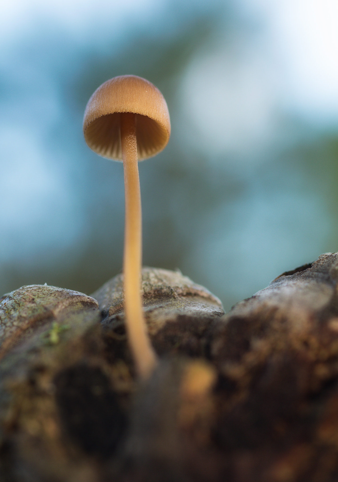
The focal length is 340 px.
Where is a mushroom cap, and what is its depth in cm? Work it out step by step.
Pixel: (120, 104)
Edges: (83, 120), (168, 114)
Size in the image = sqrt((168 - 83)^2 + (120 - 114)^2) = 85 px
True size ≈ 1.3 cm
Distance from the camera = focal length * true size / size in the image = 340 * 1.3 / 85 = 5.2 cm
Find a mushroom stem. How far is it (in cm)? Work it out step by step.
Pixel: (134, 253)
Edges: (128, 112), (141, 376)
Size in the image = sqrt((141 - 128)^2 + (376 - 112)^2) = 264 px
True size ≈ 3.3 cm
Distance from the camera = focal length * true size / size in the image = 340 * 3.3 / 264 = 4.2 cm
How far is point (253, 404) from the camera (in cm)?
3.4
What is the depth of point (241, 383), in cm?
3.5
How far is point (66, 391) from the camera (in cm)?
3.5
